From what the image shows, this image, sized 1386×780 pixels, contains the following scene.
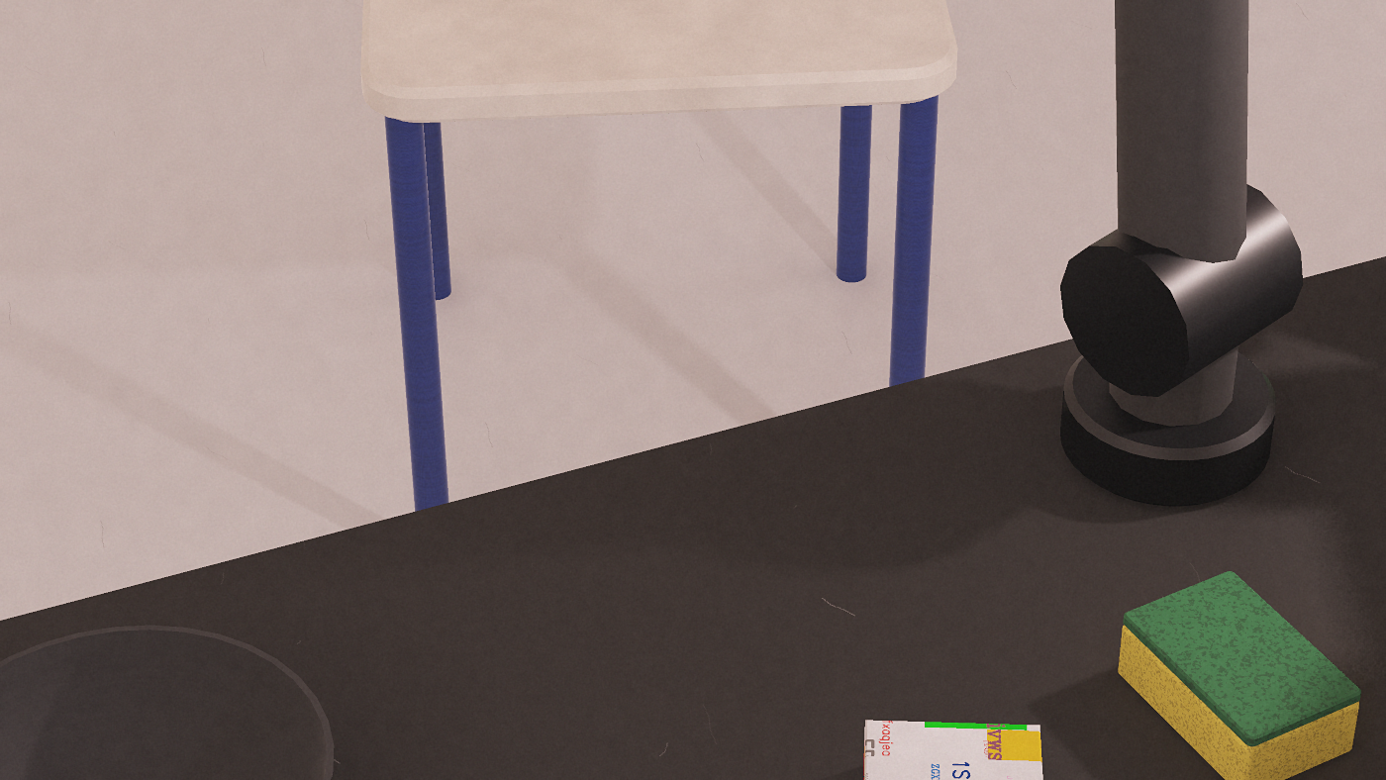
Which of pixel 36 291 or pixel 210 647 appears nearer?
pixel 210 647

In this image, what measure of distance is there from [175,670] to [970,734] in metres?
0.340

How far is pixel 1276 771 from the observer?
133.7 cm

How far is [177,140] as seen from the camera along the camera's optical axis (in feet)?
10.053

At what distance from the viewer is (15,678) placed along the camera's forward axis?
1326mm

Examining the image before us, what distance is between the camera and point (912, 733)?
52.41 inches

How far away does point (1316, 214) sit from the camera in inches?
116.15

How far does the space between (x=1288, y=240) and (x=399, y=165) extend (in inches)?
38.75

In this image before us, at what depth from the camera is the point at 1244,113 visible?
1.411 m

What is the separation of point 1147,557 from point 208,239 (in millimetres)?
1623

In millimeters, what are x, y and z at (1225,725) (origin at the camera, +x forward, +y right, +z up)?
(1332, 226, -142)

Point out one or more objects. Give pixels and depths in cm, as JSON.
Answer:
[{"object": "sponge", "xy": [1238, 681], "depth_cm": 134.3}]

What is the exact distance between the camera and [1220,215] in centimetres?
142.4

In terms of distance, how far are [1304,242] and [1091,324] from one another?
149.9 cm

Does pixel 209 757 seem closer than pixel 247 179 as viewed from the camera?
Yes

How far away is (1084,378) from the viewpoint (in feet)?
4.976

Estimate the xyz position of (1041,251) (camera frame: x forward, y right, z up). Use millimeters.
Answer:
(2904, 323, 128)

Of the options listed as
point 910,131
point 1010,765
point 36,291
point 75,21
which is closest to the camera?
point 1010,765
